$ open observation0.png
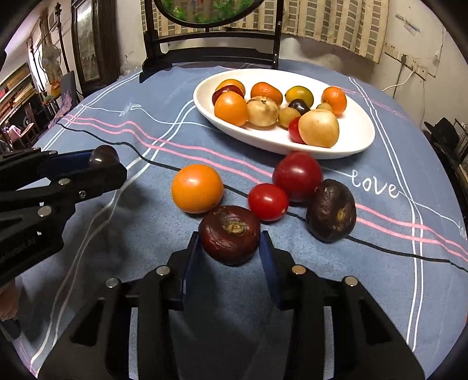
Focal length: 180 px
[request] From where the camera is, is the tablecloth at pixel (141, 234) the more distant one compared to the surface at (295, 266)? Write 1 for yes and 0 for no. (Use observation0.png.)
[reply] 1
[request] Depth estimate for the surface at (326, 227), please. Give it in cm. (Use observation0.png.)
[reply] 11.2 cm
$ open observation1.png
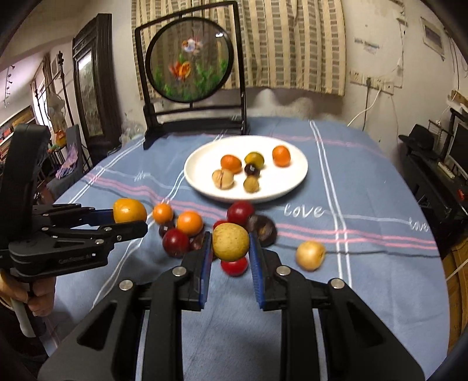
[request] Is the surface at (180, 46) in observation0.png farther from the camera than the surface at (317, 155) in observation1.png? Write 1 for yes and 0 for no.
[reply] 1
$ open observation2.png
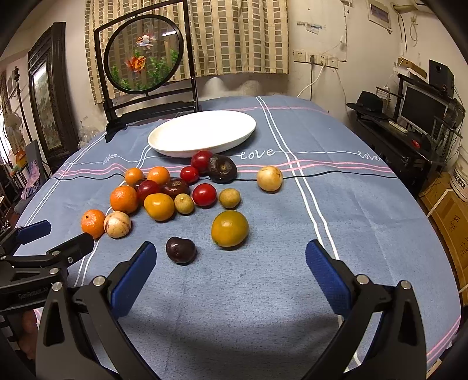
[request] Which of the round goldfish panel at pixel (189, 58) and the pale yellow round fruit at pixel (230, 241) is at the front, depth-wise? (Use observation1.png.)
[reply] the pale yellow round fruit
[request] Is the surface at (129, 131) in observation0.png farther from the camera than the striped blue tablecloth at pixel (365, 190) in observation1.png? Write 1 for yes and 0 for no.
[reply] 0
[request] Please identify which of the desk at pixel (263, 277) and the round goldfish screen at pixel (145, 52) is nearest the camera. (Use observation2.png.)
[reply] the desk
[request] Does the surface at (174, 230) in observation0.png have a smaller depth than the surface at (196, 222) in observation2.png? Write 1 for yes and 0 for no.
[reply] 1
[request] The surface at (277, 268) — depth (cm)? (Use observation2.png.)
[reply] 17.0 cm
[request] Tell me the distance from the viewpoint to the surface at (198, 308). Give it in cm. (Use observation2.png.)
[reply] 14.3 cm
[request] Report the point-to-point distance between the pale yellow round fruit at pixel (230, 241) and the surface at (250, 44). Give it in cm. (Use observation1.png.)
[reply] 111.1 cm
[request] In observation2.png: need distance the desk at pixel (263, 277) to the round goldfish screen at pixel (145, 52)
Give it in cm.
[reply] 68.0 cm
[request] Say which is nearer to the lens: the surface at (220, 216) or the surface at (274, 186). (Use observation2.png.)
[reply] the surface at (220, 216)
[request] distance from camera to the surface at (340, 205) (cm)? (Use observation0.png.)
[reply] 11.2 cm
